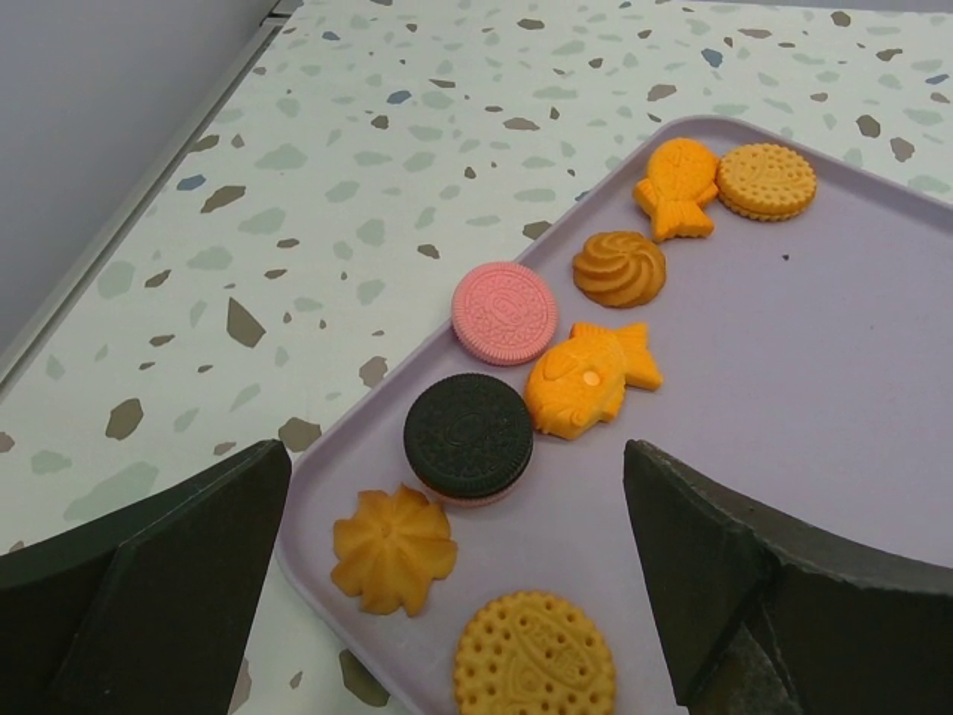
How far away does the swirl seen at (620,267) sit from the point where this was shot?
~24.7 cm
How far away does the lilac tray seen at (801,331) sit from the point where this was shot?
~24.2 cm
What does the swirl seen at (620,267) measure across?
~3.9 cm
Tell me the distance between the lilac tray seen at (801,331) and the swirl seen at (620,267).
~8.0 cm
